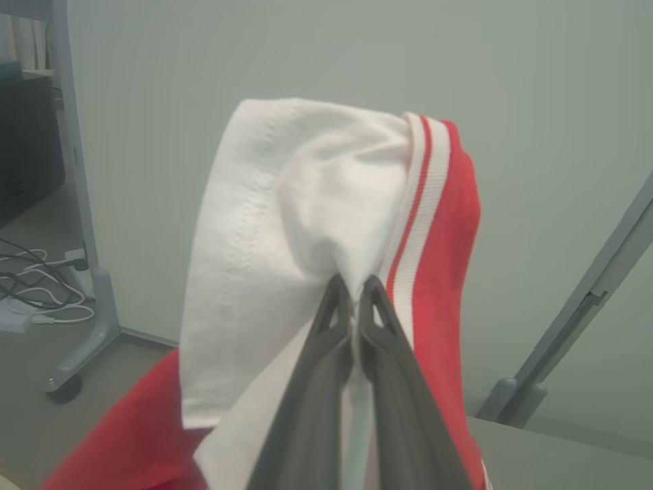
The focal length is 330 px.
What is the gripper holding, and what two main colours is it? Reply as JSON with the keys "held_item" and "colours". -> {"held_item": "fabric", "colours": ["white", "red"]}
How distant is point (1, 124) from the caster at (64, 390) in inches? A rough figure will do. -> roughly 40 inches
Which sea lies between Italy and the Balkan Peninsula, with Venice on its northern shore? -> The Adriatic Sea
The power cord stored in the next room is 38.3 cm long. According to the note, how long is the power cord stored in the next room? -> 38.3 cm
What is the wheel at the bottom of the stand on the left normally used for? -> Rolling the stand around
Looking at this photo, what's the depth of point (84, 278) in inches? A rough figure will do. -> roughly 41 inches
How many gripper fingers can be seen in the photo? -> Two
Let me know the depth of point (452, 74). Measure in inches. A rough figure will do. -> roughly 18 inches
What distance is the caster at (64, 390) from the camera at in inches? A rough figure will do. -> roughly 28 inches
